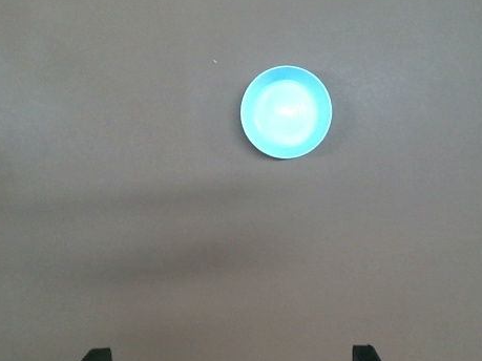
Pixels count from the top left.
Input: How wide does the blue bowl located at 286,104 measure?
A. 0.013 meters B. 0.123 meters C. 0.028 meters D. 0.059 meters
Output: B
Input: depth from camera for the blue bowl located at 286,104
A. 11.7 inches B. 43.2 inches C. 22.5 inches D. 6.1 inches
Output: C
